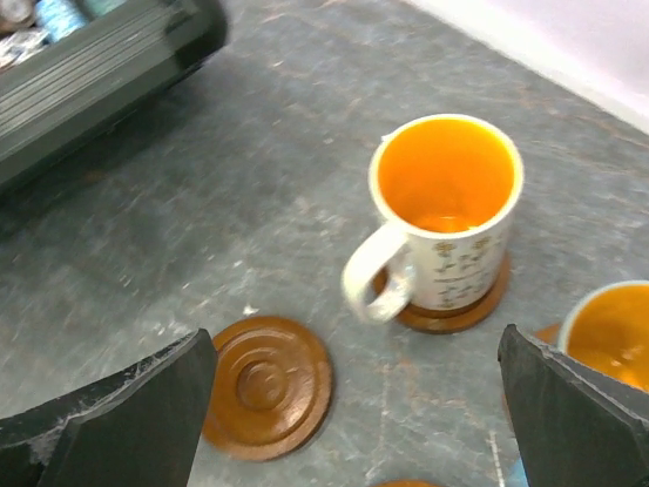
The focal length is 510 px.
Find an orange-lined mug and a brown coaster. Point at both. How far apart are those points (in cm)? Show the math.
Orange-lined mug: at (642, 331), depth ~ 28.4 cm
Brown coaster: at (271, 390), depth ~ 37.9 cm
Gap across the image ~ 23.1 cm
Depth gap = 37.9 - 28.4 = 9.5 cm
Distance = sqrt(gap across the image**2 + depth gap**2) = sqrt(23.1**2 + 9.5**2) = 25.0 cm
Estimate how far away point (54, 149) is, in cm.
31.9
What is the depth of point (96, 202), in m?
0.485
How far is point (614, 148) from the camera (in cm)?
43.8
